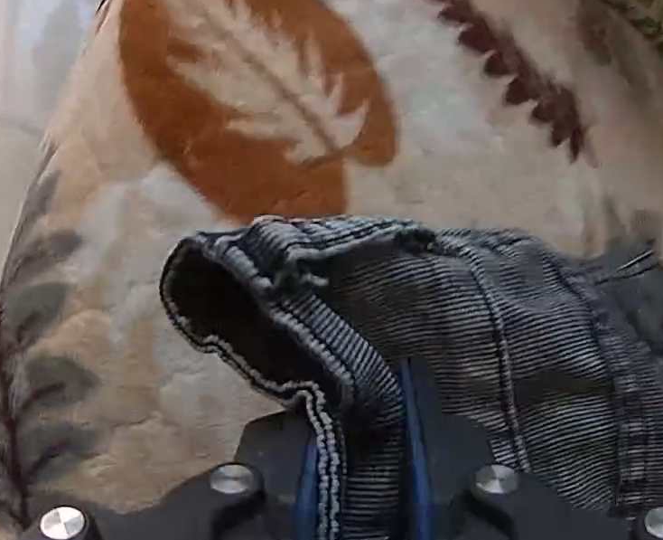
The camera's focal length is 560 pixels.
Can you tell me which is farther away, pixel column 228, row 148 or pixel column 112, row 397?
pixel column 228, row 148
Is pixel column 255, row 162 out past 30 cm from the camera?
No.
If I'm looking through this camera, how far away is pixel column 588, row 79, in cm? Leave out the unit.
34.2
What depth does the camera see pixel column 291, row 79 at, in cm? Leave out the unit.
20.4
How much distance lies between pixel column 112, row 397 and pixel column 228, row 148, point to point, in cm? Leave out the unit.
9.0
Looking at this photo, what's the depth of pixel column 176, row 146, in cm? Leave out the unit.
17.7
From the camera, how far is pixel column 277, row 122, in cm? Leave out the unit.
19.5
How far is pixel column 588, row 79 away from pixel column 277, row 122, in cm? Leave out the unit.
26.0
